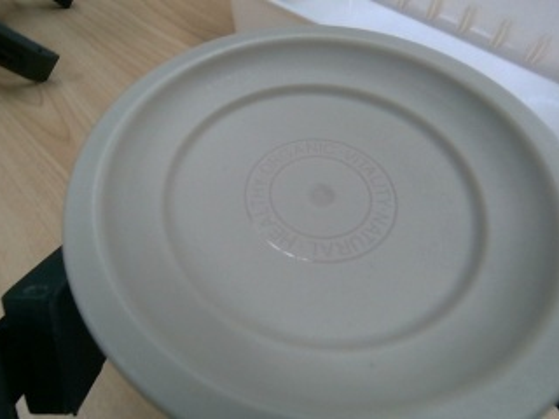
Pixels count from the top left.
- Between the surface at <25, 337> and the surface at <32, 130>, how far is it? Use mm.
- 195 millimetres.
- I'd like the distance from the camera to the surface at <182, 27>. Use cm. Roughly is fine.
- 28 centimetres.
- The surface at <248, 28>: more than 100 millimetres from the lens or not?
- Yep.
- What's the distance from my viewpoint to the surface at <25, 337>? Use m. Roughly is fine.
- 0.06 metres.
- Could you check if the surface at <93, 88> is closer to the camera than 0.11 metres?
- Nope.
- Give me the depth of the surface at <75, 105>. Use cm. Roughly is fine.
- 23 centimetres.
